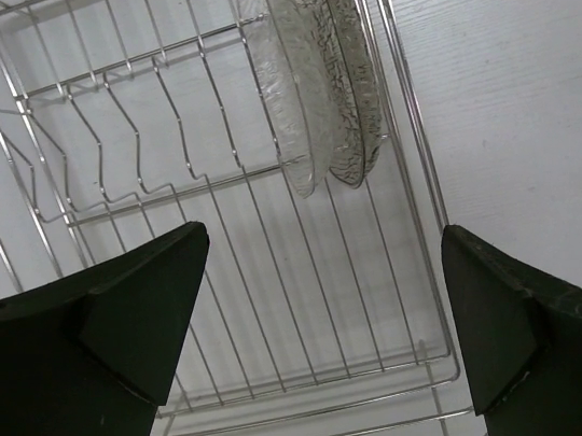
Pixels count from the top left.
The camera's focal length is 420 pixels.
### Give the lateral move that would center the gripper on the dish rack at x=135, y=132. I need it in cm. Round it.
left 16 centimetres

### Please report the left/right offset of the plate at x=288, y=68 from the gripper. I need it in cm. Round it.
left 2 centimetres

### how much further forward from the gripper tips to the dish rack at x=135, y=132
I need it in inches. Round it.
7 inches

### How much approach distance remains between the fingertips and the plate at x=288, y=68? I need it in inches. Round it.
3 inches

